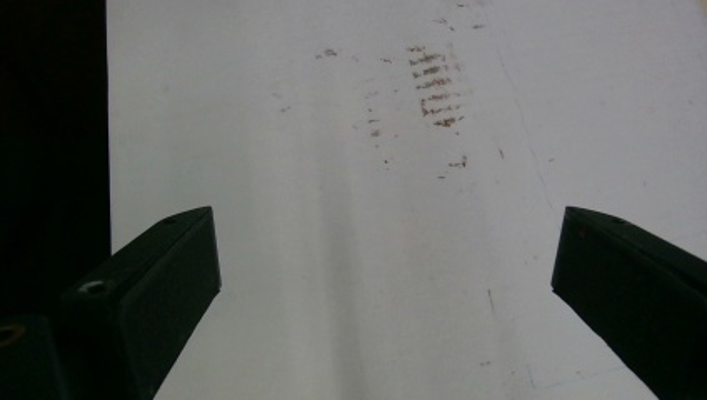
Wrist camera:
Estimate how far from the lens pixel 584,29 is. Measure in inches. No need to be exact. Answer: Around 12 inches.
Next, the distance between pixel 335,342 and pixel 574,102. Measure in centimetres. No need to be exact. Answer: Around 26 centimetres.
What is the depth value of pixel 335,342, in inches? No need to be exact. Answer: Around 9 inches.
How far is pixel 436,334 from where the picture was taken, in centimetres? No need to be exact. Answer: Around 23 centimetres.
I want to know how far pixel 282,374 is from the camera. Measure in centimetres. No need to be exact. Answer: Around 22 centimetres.
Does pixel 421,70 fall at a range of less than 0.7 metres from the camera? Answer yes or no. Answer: Yes.
